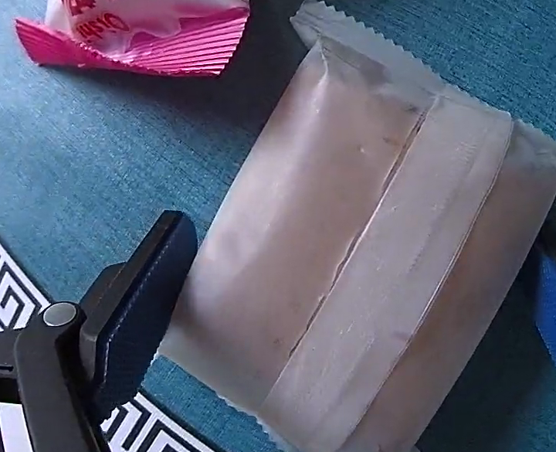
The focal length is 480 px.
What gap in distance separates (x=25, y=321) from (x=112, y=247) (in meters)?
0.047

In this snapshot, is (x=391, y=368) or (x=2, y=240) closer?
(x=391, y=368)

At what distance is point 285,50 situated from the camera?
0.129m

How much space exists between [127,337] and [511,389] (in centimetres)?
9.3

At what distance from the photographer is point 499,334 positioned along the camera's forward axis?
0.112 m

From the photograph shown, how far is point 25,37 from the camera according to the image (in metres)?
0.139

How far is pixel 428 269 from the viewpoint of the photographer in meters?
0.090

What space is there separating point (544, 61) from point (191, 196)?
0.106 metres

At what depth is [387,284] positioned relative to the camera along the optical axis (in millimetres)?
91

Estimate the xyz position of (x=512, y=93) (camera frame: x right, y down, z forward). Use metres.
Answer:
(0.063, -0.034, 0.113)

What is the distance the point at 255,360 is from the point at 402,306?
0.108ft

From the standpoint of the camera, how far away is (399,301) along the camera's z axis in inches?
3.59

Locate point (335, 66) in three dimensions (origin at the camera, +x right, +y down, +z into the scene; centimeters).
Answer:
(1.2, -3.4, 9.6)

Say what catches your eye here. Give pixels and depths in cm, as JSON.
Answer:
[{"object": "pale packet", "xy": [357, 263], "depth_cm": 9.3}]

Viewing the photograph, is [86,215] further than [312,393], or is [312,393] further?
[86,215]

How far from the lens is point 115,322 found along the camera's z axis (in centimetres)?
8.3

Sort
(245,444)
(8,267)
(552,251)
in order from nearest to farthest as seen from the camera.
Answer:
1. (552,251)
2. (245,444)
3. (8,267)

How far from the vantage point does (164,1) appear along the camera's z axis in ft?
0.333
